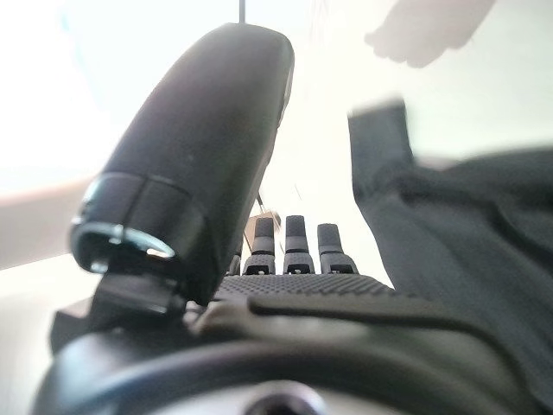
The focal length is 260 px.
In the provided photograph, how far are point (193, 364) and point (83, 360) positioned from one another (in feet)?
0.065

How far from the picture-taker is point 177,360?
43 millimetres

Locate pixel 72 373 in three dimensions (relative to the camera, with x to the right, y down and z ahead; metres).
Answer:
(-0.031, 0.028, 0.044)

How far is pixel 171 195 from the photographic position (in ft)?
0.148

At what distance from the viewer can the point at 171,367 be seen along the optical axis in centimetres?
4.2

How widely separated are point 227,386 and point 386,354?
27mm

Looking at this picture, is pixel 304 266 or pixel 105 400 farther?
pixel 304 266

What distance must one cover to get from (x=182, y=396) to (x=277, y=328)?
0.061 ft

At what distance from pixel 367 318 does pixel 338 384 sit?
0.047 feet

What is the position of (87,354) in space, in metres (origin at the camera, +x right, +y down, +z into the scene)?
(-0.029, 0.026, 0.046)

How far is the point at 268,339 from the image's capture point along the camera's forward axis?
46mm

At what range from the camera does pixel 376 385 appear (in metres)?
0.042

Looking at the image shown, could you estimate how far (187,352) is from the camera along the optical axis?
0.143 ft

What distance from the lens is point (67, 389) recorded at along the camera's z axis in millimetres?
43

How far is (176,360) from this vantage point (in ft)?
0.140

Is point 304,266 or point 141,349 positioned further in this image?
point 304,266
